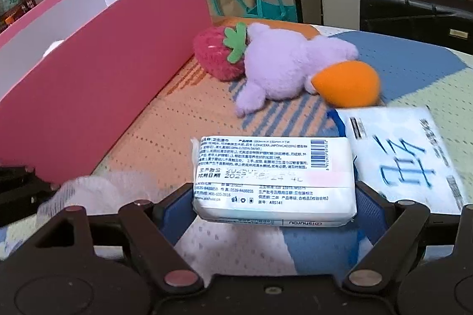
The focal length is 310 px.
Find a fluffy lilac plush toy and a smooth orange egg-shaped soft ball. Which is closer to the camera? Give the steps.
Fluffy lilac plush toy: at (283, 61), depth ≈ 25.5 cm
Smooth orange egg-shaped soft ball: at (350, 83), depth ≈ 22.1 cm
Compare the depths: 22.1 < 25.5
Answer: smooth orange egg-shaped soft ball
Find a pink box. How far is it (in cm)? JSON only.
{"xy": [127, 21], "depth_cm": 24.1}
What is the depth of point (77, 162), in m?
0.219
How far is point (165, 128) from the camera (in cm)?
26.4
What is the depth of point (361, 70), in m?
0.221
